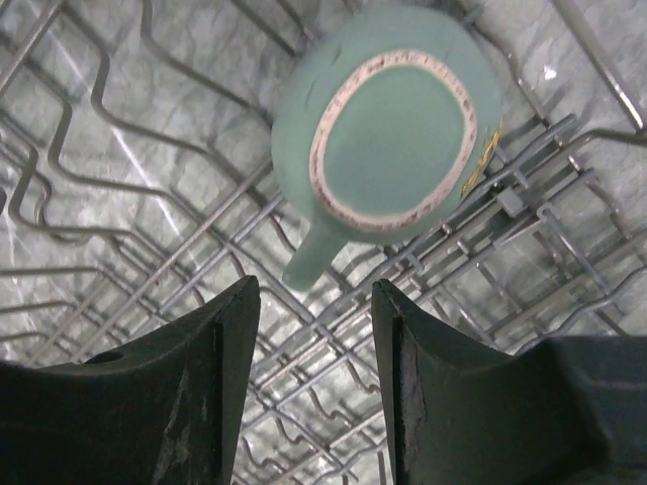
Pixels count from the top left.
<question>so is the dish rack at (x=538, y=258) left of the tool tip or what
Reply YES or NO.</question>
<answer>NO</answer>
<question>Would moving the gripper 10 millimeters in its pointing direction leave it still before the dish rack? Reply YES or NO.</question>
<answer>YES</answer>
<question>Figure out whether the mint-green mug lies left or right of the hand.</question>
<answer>The answer is right.</answer>
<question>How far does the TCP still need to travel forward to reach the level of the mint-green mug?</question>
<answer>8 millimeters more.</answer>
